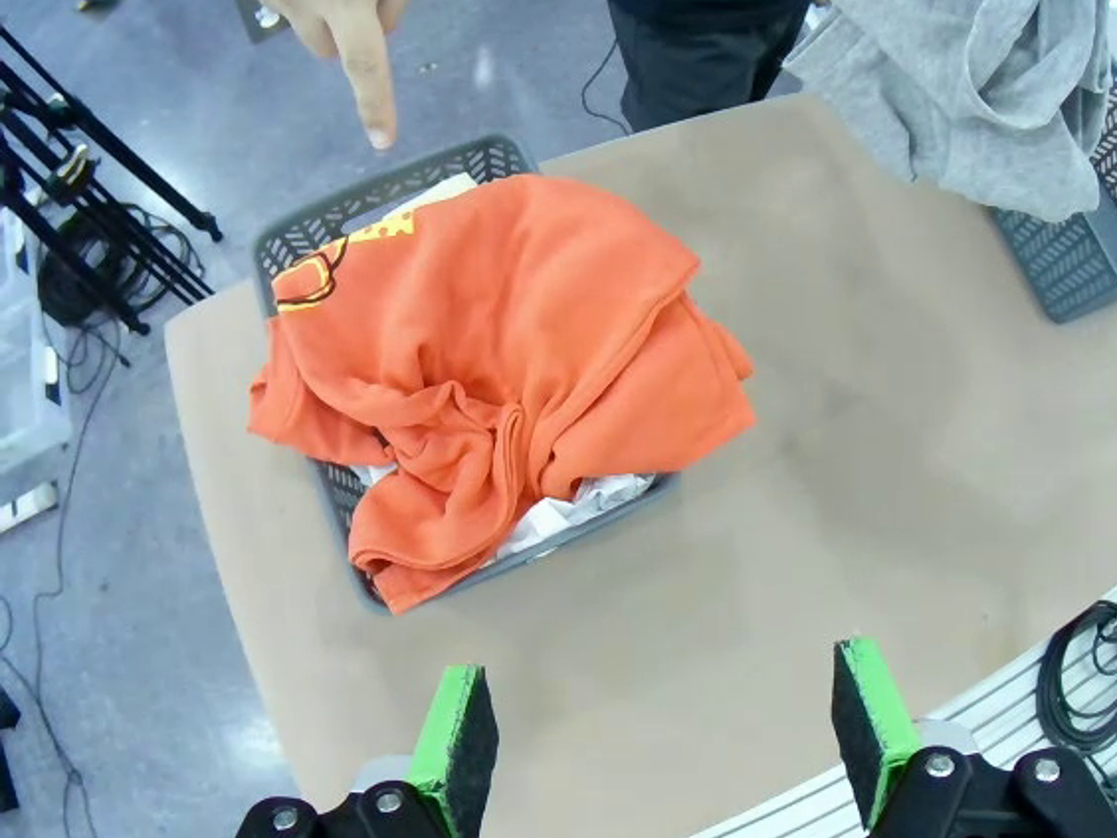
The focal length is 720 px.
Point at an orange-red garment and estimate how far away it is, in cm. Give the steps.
Pixel: (506, 357)
Endpoints: (405, 212), (551, 496)
Size in pixels = √((551 - 405)² + (496 - 212)²) = 319 px
Real size ≈ 19.7 cm
Depth = focal length × real size / size in pixels = 720 × 19.7 / 319 = 44.5 cm
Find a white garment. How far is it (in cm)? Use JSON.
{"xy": [587, 512], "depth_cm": 45.3}
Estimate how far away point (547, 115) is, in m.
1.628
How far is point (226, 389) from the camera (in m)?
0.568
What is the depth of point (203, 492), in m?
0.548
